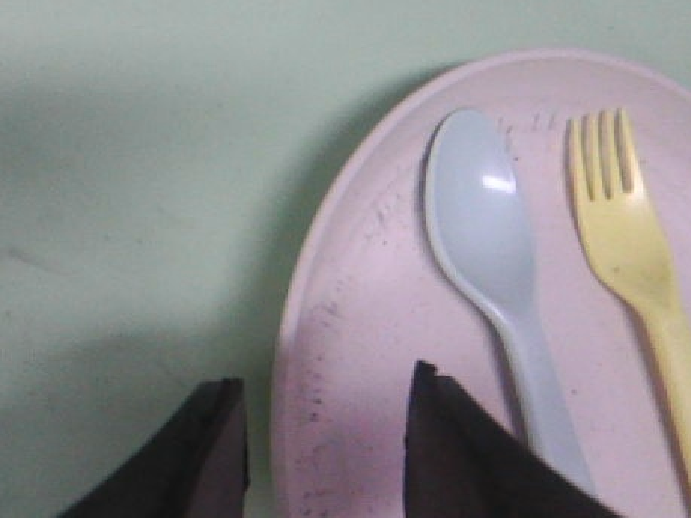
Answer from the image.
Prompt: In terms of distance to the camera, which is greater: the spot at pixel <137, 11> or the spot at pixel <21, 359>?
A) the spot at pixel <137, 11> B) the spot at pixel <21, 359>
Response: A) the spot at pixel <137, 11>

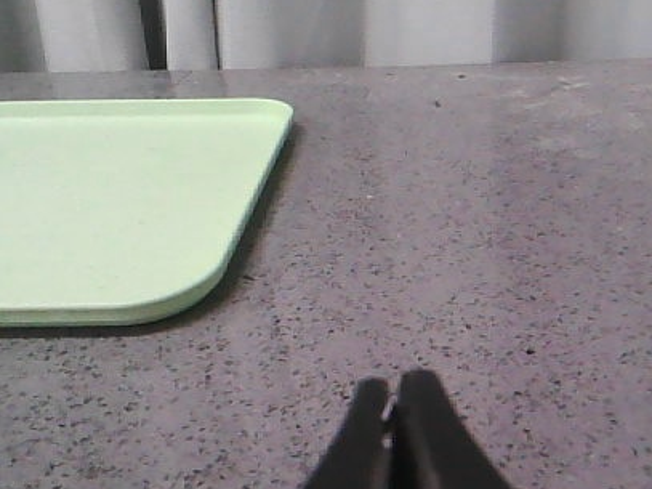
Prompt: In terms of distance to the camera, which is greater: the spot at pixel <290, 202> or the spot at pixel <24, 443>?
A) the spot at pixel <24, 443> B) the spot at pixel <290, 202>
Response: B) the spot at pixel <290, 202>

